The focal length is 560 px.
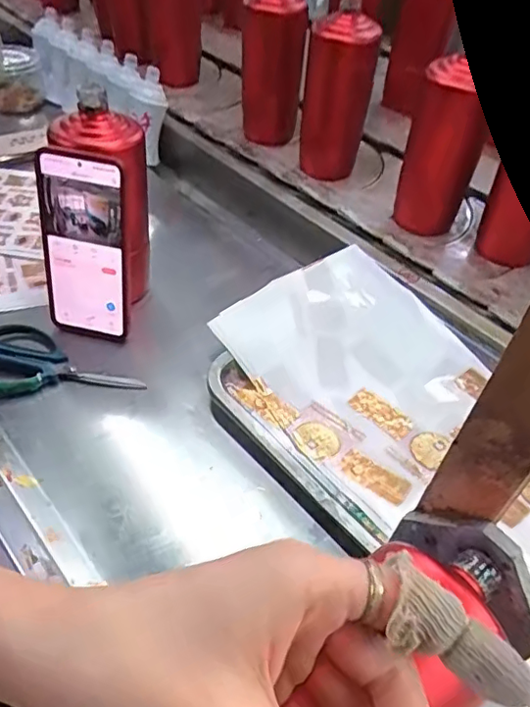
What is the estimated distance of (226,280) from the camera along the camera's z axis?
2.211 ft

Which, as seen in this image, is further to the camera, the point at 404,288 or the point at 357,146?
the point at 357,146

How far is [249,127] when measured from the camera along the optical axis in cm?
89.2

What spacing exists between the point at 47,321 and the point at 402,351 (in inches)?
14.32

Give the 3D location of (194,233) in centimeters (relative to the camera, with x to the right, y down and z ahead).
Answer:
(-9.2, -15.2, 74.8)

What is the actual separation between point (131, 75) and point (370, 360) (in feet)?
2.128

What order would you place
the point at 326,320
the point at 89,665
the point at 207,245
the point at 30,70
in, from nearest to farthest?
the point at 89,665, the point at 326,320, the point at 207,245, the point at 30,70

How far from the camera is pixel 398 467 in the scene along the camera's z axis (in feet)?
1.560

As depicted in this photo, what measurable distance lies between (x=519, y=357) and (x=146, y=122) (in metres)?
0.759

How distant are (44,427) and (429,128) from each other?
53.4 centimetres

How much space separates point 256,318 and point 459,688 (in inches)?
15.65

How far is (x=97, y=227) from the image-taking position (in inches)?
20.28

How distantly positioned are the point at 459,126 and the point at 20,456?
1.917 feet

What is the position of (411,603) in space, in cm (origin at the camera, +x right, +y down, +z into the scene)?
(4.6, 7.8, 16.7)

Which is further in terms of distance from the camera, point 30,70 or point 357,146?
point 30,70

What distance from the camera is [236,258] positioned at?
698 mm

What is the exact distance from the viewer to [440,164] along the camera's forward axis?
0.698 metres

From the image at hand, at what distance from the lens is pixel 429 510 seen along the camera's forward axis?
327 millimetres

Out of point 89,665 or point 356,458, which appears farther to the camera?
point 356,458

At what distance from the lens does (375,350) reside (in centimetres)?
57.4

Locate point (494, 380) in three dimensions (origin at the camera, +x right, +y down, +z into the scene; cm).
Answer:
(10.7, 1.4, 26.4)

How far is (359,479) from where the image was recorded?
459 millimetres

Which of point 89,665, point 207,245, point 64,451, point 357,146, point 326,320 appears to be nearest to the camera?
point 89,665
